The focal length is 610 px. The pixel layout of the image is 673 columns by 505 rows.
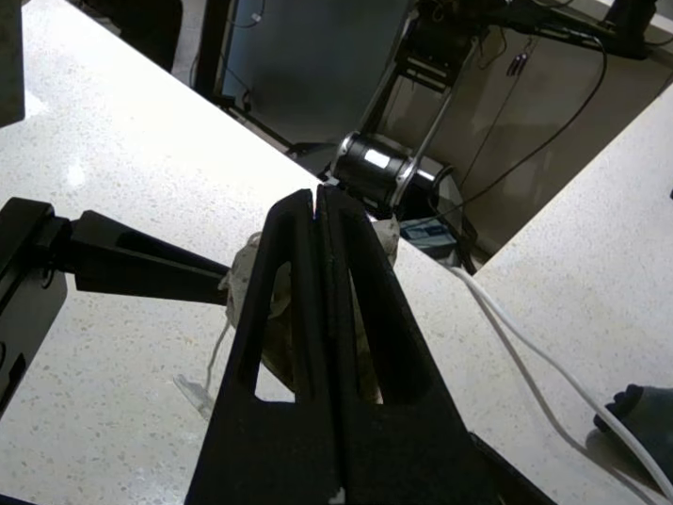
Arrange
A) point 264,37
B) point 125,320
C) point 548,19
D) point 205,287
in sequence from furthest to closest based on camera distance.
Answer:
point 264,37, point 548,19, point 125,320, point 205,287

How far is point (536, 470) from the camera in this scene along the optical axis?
1.514 feet

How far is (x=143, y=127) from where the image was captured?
628 millimetres

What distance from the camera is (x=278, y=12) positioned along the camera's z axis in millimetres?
1891

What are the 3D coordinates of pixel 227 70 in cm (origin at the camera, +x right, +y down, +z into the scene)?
(-38.8, -64.1, 208.8)

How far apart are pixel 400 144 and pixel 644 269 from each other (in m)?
0.992

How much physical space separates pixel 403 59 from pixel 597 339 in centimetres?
96.6

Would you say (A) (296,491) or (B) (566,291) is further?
(B) (566,291)

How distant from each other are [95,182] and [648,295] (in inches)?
22.12

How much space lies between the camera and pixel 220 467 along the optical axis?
2.87 inches

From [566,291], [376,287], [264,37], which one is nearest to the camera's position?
[376,287]

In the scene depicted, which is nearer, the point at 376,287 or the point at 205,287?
the point at 376,287

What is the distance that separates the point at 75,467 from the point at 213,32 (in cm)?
150.4

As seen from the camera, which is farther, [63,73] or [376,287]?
[63,73]

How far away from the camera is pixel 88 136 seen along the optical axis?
23.26 inches

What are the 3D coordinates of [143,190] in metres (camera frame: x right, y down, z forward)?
(-0.182, -0.058, 0.554)

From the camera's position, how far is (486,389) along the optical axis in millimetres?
504

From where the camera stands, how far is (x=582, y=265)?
667mm

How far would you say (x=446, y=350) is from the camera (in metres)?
0.524

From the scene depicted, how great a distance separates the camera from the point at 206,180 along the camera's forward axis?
593mm

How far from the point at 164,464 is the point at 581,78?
136.1 centimetres

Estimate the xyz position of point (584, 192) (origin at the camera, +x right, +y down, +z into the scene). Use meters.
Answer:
(0.300, -0.074, 0.780)
